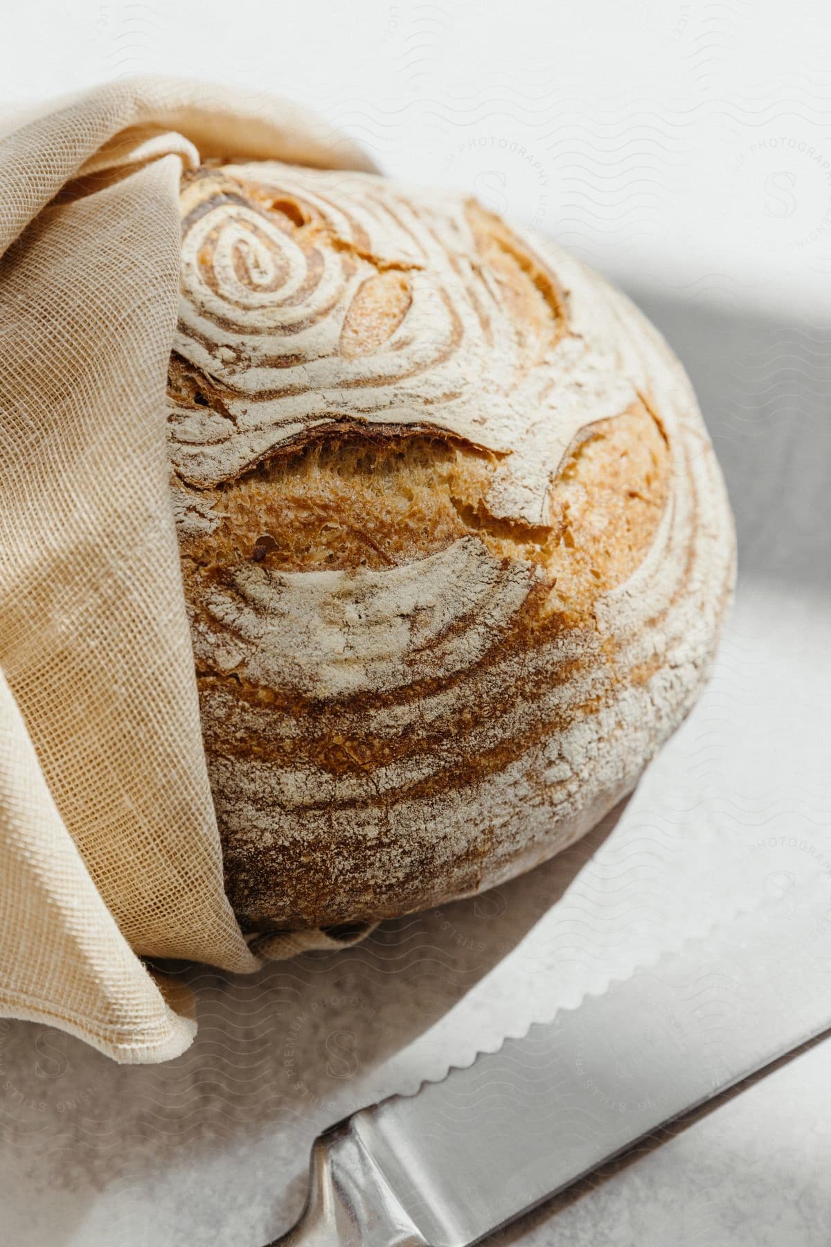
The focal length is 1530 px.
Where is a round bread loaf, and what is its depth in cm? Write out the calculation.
Pixel: (424, 542)
Edge pixels: (386, 181), (461, 891)
Size in pixels = √((461 - 386)² + (891 - 181)²) = 714 px
True size ≈ 18.0 cm
Depth = focal length × true size / size in pixels = 1530 × 18.0 / 714 = 38.6 cm
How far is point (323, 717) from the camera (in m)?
0.373
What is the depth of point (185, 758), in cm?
35.6
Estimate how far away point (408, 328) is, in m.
0.391
